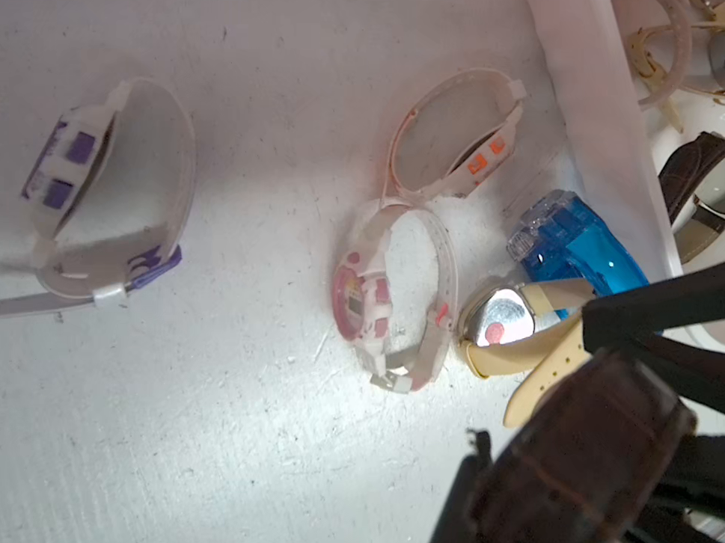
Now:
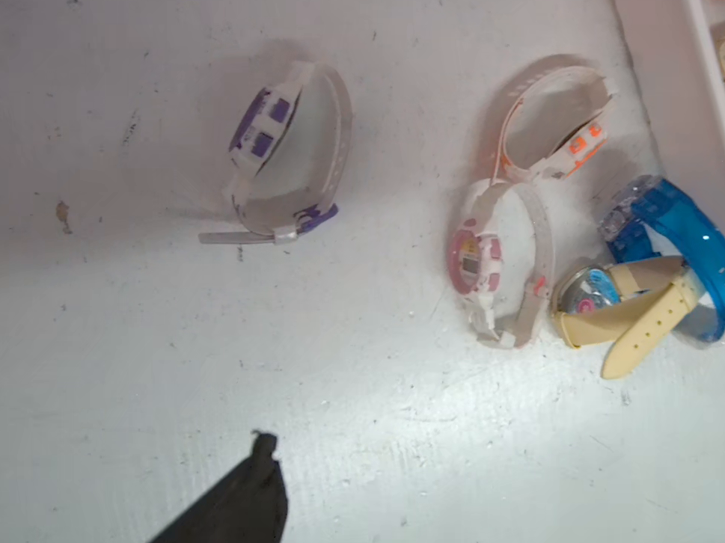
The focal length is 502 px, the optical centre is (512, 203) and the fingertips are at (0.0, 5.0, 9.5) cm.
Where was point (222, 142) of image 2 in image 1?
[17, 180]
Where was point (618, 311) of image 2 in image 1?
[526, 345]
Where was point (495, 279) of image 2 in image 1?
[382, 324]
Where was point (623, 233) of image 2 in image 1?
[534, 253]
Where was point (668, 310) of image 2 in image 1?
[577, 345]
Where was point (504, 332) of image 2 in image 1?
[399, 375]
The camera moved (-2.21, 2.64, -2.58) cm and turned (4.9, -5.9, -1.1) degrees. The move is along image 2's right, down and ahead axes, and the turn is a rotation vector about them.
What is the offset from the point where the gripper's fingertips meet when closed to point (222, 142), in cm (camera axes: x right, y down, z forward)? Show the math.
In image 1: (17, 180)
Lens distortion: small
Corrected for the turn = (17, 180) rotated by (-4.9, 5.9, 1.1) degrees = (110, 215)
Disparity in x = 110 − 222 = -112 px
Pixels from centre = 110 − 512 = -402 px
Depth = (focal length × move right − pixels from centre × move ahead) / disparity = (502 × (-2.21) − (-402) × (-2.58)) / (-112) = (-1109.42 − 1037.16) / (-112) = -2146.58 / (-112) = 19.2 cm
Right of the camera = (x − centre x) × depth / focal length = (222 − 512) × 19.2 / 502 = -11.1 cm
Down from the camera = (y − centre y) × depth / focal length = (142 − 203) × 19.2 / 502 = -2.3 cm
From the fingertips = (right, down, depth) − fingertips = (-11.1, -2.3, 19.2) − (0.0, 5.0, 9.5) = (-11.1, -7.3, 9.7) cm
Is that point where the fingertips would close? no
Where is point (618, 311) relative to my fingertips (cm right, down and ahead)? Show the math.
In image 1: (526, 345)
Lens distortion: small
Corrected for the turn = (526, 345) rotated by (-4.9, 5.9, 1.1) degrees = (576, 395)
Disparity in y = 395 − 311 = 84 px
Pixels from centre = 395 − 203 = 192 px
Depth = (focal length × move down − pixels from centre × move ahead) / disparity = (502 × 2.64 − 192 × (-2.58)) / 84 = (1325.28 − (-495.36)) / 84 = 1820.64 / 84 = 21.7 cm
Right of the camera ≈ 4.6 cm
Down from the camera ≈ 4.4 cm
From the fingertips = (right, down, depth) − fingertips = (4.6, 4.4, 21.7) − (0.0, 5.0, 9.5) = (4.6, -0.6, 12.2) cm
Is that point where the fingertips would close? no
